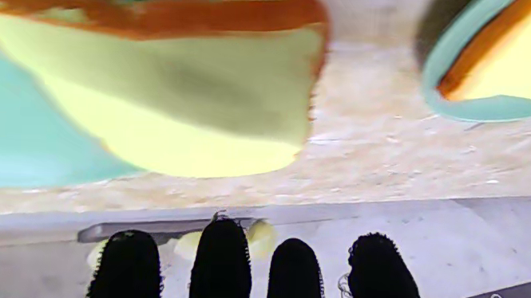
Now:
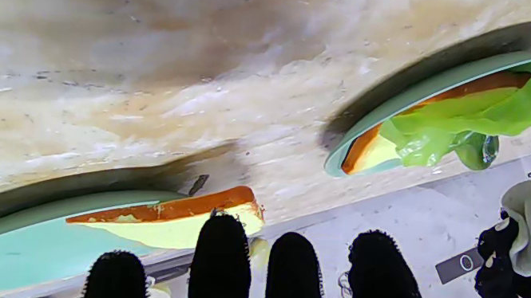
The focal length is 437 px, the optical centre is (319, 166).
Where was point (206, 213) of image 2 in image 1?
[230, 35]
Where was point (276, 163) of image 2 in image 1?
[339, 59]
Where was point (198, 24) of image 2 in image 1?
out of view
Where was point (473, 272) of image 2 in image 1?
out of view
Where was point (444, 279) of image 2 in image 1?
out of view
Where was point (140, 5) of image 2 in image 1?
out of view
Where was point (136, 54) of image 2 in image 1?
out of view
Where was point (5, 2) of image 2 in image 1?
out of view
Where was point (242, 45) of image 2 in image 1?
out of view
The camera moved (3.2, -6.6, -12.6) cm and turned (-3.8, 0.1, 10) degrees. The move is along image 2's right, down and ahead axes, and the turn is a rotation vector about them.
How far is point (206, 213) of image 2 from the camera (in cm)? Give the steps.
Match in image 1: (230, 35)
Lens distortion: small
Without the rotation = (230, 35) rotated by (3.8, -0.1, -10) degrees = (203, 21)
Parallax in y = 21 - 213 = -192 px
Pixels from centre = 21 - 166 = -145 px
Depth = (focal length * move down - pixels from centre * move ahead) / parallax = (437 * (-6.6) - (-145) * (-12.6)) / (-192) = (-2884.2 - 1827) / (-192) = -4711.2 / (-192) = 24.5 cm
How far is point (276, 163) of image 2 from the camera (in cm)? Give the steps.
Match in image 1: (339, 59)
Lens distortion: small
Without the rotation = (339, 59) rotated by (3.8, -0.1, -10) degrees = (317, 26)
Parallax in y = 26 - 163 = -137 px
Pixels from centre = 26 - 166 = -140 px
Depth = (focal length * move down - pixels from centre * move ahead) / parallax = (437 * (-6.6) - (-140) * (-12.6)) / (-137) = (-2884.2 - 1764) / (-137) = -4648.2 / (-137) = 33.9 cm
